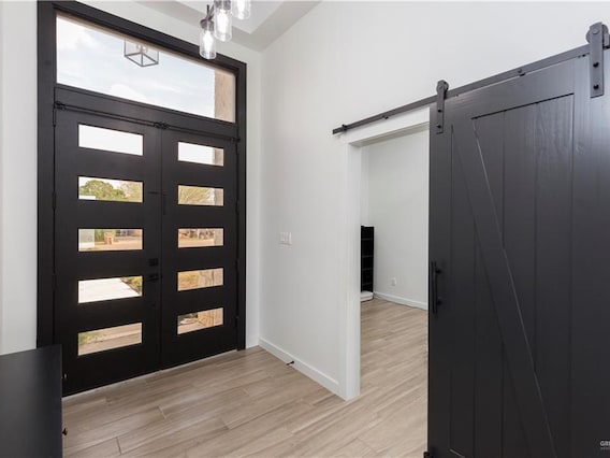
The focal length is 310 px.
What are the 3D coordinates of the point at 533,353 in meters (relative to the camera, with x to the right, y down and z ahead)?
(1.11, 0.60, 1.45)

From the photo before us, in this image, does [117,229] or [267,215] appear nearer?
[117,229]

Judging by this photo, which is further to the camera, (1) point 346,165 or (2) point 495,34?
(1) point 346,165

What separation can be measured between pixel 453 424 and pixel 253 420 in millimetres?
1403

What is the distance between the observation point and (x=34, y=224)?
259 centimetres

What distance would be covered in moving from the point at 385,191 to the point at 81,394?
526 centimetres

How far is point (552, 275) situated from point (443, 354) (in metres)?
0.77

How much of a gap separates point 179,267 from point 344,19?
9.13 feet

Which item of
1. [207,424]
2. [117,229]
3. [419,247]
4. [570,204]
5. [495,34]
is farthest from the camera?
[419,247]

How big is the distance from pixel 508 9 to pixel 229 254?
10.3 feet

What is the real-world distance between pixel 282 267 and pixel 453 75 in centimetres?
239

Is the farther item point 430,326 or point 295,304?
point 295,304

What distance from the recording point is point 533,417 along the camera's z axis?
4.73 feet

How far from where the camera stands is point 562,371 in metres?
1.36

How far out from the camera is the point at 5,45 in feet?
7.98

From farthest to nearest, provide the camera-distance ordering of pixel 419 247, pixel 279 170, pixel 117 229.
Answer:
pixel 419 247, pixel 279 170, pixel 117 229

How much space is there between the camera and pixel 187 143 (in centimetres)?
329

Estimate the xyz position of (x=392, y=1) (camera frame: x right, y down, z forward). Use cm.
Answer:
(64, -165, 222)

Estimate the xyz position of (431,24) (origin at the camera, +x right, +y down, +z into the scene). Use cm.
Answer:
(82, -133, 197)

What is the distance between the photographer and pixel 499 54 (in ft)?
5.39

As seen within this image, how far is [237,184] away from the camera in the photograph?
3613mm

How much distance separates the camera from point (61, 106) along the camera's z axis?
2650 mm

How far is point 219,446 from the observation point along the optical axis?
2.07 meters
